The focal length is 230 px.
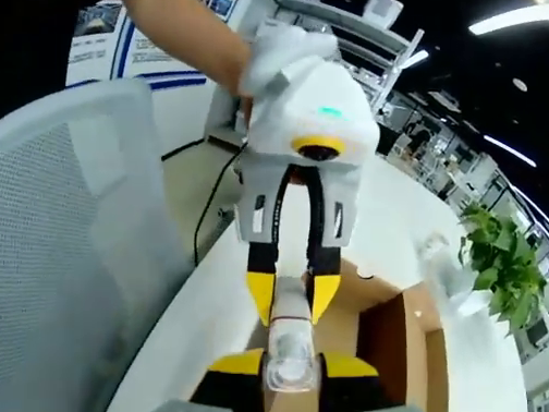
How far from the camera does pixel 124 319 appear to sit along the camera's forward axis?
207 mm

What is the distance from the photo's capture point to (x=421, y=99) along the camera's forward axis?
15.340 ft

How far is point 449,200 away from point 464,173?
3.502ft

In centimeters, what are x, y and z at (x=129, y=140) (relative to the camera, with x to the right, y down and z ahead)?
(-14.0, -7.0, 18.5)

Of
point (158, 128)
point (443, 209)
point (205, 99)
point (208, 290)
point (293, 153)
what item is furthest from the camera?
point (205, 99)

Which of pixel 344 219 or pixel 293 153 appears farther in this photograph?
pixel 344 219

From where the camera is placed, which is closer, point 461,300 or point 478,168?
point 461,300

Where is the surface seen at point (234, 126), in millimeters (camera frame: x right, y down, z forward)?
(-489, -973, 2667)

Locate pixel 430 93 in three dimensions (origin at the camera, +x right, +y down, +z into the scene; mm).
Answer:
(3770, -3075, 4316)

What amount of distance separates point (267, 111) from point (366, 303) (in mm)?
339

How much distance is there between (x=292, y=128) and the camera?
109 mm

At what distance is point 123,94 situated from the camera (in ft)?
0.531

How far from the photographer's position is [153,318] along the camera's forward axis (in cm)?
25.3

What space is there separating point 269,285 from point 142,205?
0.542 feet

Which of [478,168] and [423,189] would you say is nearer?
[423,189]

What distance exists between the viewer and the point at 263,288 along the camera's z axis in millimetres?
163

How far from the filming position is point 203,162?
6.868ft

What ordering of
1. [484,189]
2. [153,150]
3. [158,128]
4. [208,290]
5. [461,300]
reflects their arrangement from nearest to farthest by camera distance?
1. [153,150]
2. [208,290]
3. [461,300]
4. [158,128]
5. [484,189]

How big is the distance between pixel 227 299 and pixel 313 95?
283mm

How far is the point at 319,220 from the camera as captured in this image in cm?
16.9

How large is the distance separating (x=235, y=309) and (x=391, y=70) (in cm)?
229.2

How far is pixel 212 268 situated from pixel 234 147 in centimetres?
232.5

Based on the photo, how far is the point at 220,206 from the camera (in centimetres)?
168.1
